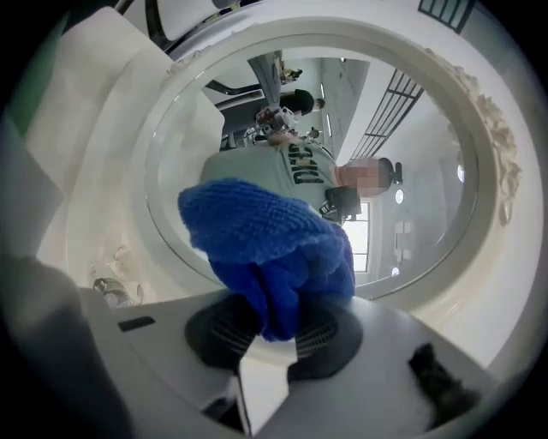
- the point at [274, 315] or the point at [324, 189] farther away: The point at [324, 189].
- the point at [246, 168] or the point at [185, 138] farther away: The point at [246, 168].
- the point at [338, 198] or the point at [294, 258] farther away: The point at [338, 198].
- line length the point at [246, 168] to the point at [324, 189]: 36.5 cm.
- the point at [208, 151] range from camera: 57.6 cm.
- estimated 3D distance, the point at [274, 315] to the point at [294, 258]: 4.6 cm.
